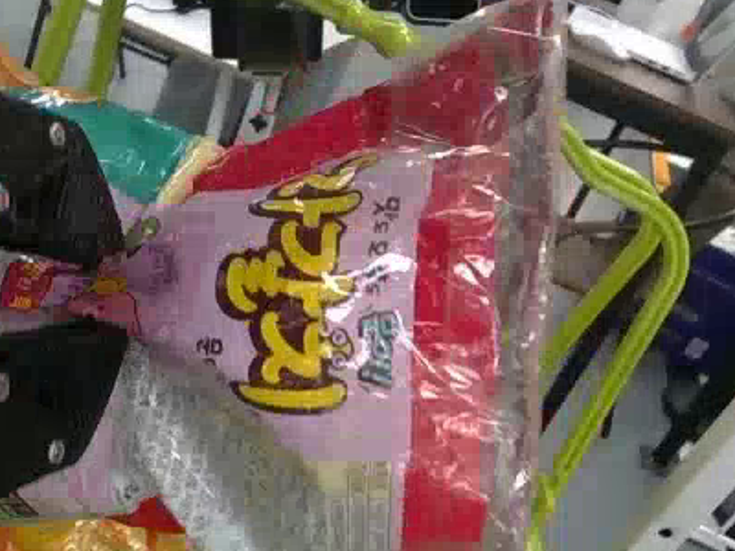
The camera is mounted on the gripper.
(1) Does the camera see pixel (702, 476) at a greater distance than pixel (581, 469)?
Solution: No
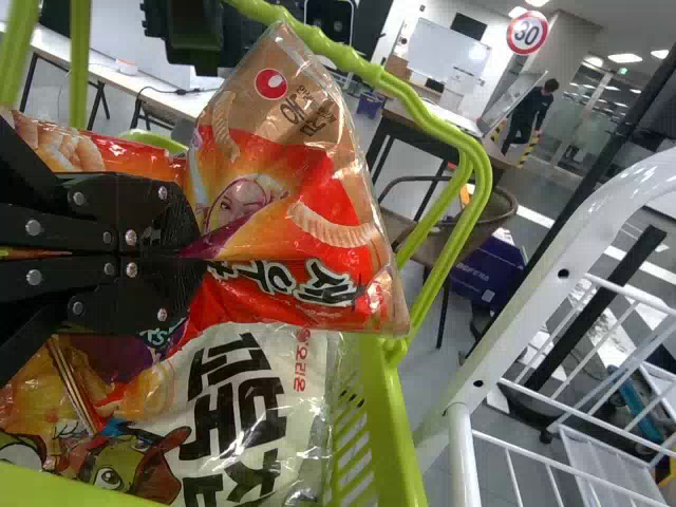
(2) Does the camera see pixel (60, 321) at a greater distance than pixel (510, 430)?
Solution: No
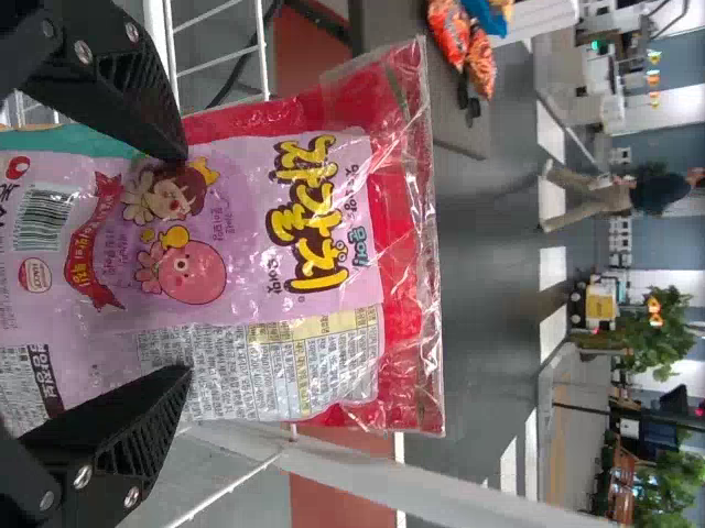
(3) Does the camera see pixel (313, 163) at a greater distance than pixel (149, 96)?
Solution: Yes
